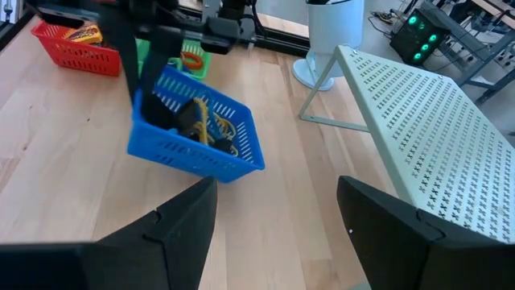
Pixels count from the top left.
jaw tip to the blue basket at (158,145) distance: 18.1 centimeters
fingers to the red basket at (88,57) forward along the gripper's pointing direction: 31.4 centimeters
shift to point the fingers at the red basket at (88,57): left: 26.4 centimeters, up: 3.9 centimeters
